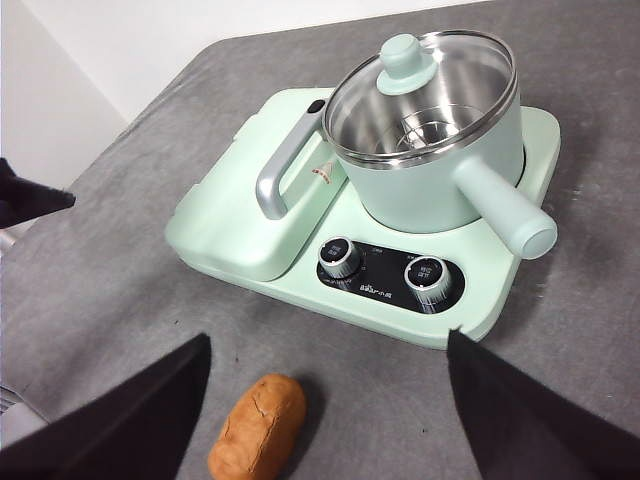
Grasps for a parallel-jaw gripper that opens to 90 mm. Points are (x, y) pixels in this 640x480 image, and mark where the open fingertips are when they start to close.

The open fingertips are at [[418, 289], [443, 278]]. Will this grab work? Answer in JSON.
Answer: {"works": false, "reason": "too_narrow"}

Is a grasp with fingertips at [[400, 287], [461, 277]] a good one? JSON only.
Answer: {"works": true}

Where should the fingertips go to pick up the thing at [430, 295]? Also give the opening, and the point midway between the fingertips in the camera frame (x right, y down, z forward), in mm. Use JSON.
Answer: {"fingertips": [[398, 296], [463, 270]], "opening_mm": 53, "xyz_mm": [79, 35, 348]}

